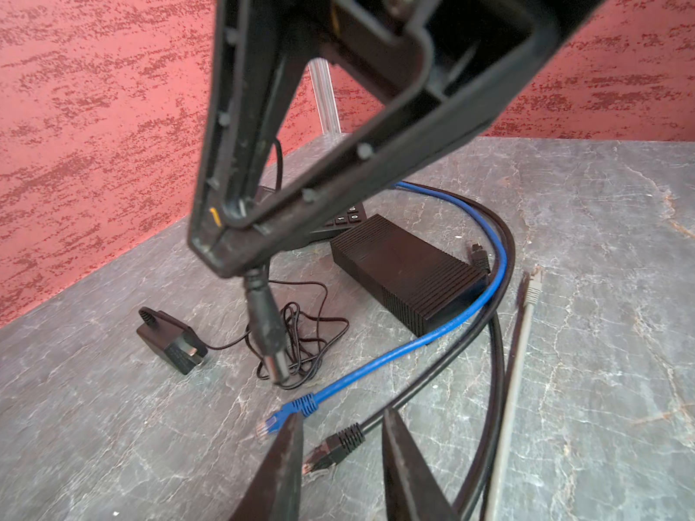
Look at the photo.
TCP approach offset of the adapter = 5 inches.
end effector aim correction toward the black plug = 0 inches to the left, 3 inches down.
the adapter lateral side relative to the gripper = Left.
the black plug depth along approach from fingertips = 2 inches.
